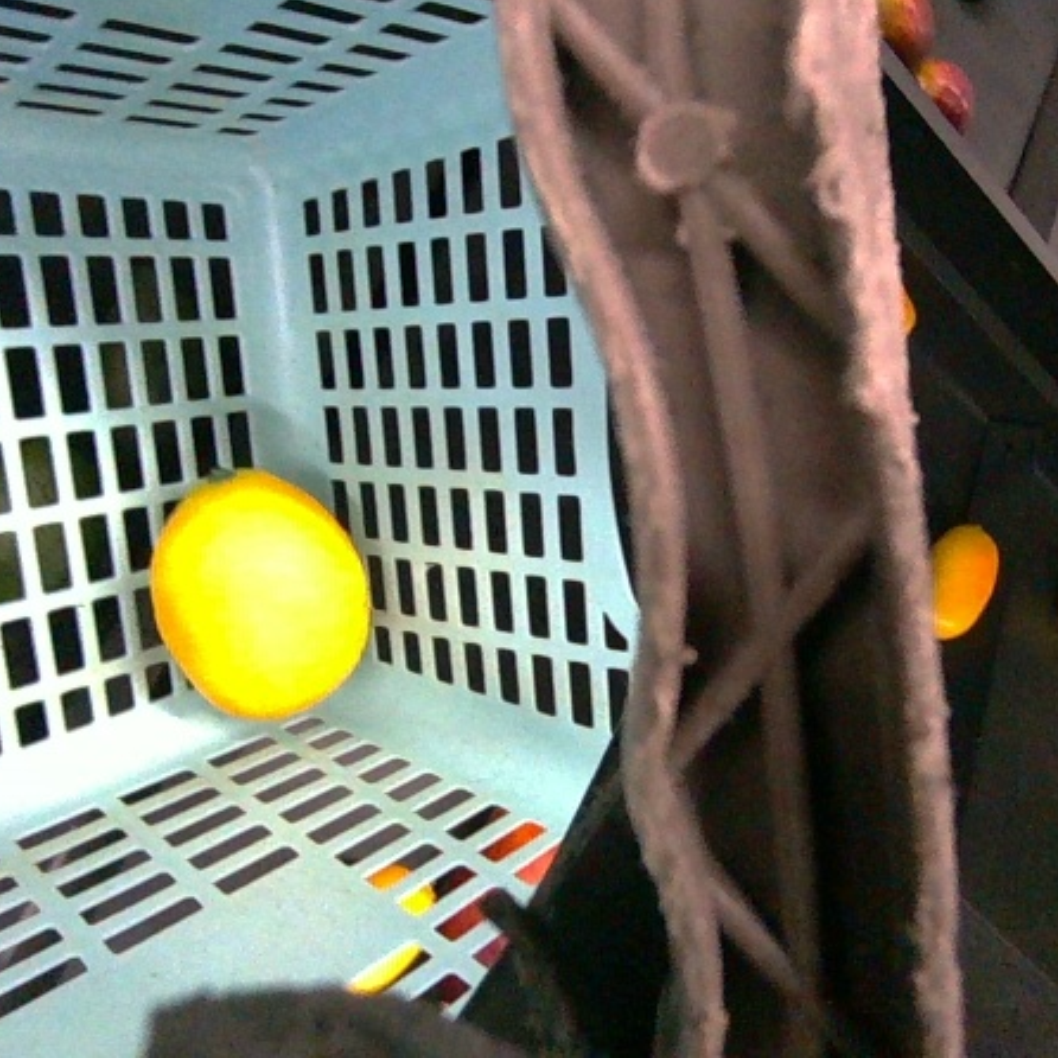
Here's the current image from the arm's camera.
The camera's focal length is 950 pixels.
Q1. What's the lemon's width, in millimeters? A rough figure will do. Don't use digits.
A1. Sixty-five millimetres.

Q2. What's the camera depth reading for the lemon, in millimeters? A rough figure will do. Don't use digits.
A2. Two hundred eighty-eight millimetres.

